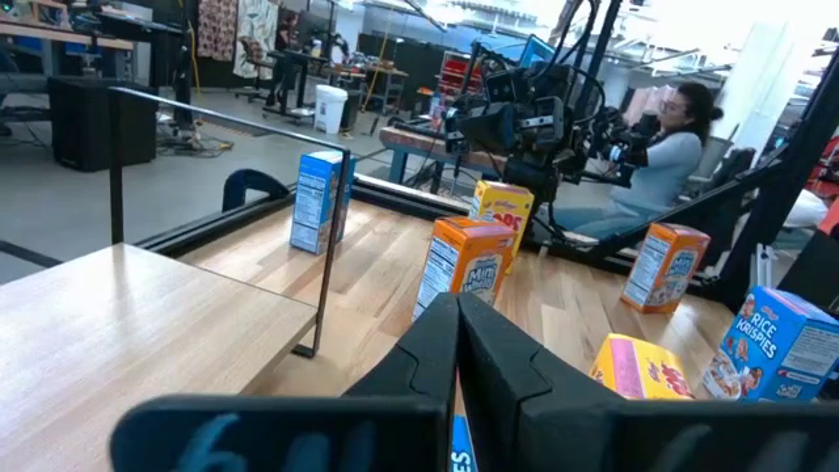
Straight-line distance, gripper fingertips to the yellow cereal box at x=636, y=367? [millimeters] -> 162
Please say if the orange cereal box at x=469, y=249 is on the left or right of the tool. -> right
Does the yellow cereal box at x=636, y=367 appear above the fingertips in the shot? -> no
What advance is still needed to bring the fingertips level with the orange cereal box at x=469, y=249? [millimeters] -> 273
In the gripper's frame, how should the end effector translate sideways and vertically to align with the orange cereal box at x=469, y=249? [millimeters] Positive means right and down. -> (33, 88)
